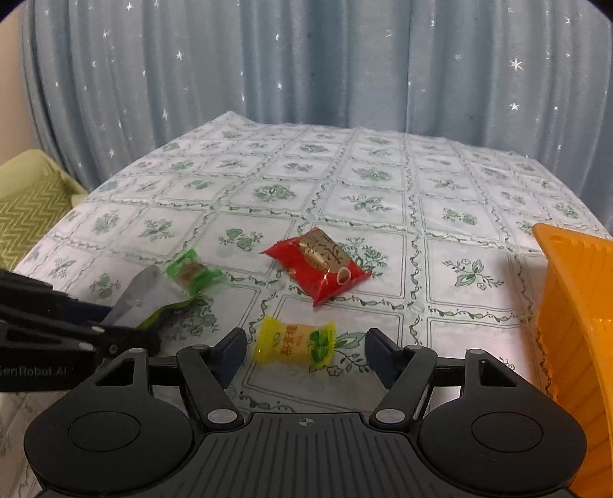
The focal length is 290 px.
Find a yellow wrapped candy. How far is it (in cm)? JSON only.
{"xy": [295, 342], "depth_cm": 16.1}
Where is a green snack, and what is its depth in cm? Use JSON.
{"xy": [192, 273], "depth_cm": 20.3}
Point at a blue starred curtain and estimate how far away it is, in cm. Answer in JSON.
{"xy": [307, 58], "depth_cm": 55.0}
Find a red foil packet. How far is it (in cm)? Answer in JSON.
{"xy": [320, 264], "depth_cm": 18.4}
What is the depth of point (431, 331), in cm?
16.8
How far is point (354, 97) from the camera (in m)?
0.55
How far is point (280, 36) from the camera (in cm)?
50.6
